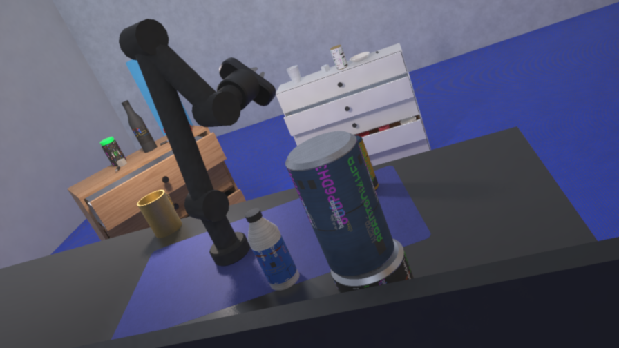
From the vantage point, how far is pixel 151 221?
1313 millimetres

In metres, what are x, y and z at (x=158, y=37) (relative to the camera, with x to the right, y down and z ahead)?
(-0.292, -0.264, 0.913)

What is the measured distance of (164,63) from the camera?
914 mm

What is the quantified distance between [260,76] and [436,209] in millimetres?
484

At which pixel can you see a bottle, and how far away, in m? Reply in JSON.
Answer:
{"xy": [271, 251], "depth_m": 0.868}

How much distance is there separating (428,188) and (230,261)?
0.466 m

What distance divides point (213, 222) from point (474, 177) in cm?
57.2

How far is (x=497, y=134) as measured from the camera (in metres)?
1.144

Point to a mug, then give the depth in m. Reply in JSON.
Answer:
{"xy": [159, 213], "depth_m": 1.305}

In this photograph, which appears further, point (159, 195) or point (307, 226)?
point (159, 195)

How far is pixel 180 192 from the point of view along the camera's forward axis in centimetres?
201.7

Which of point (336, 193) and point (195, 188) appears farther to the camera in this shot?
point (195, 188)

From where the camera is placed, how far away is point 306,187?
0.397m

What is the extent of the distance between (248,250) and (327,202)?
0.712 m

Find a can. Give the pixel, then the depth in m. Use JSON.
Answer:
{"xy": [341, 203], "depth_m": 0.396}

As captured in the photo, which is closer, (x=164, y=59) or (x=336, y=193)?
(x=336, y=193)

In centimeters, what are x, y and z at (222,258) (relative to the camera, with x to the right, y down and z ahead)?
(-19.4, 18.8, 104.8)

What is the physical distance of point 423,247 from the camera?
859 millimetres

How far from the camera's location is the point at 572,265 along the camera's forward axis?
11.22 inches

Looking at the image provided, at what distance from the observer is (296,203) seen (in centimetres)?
121.3
